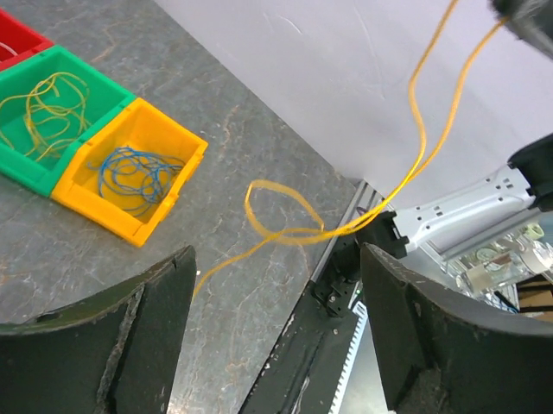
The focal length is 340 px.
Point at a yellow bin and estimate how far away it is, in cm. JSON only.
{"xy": [143, 128], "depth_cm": 50.8}
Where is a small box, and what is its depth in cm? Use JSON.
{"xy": [20, 39], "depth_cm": 44.7}
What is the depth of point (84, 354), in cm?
6.4
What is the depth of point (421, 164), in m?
0.790
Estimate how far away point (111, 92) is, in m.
0.477
